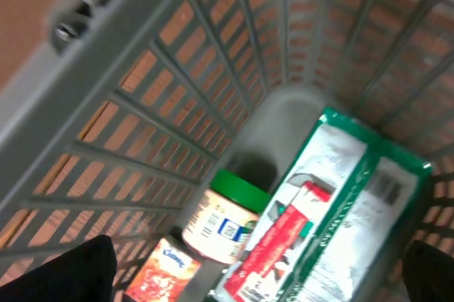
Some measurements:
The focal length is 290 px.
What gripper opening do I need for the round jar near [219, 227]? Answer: About 6.0 cm.
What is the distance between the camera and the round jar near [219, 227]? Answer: Estimated at 28.2 cm.
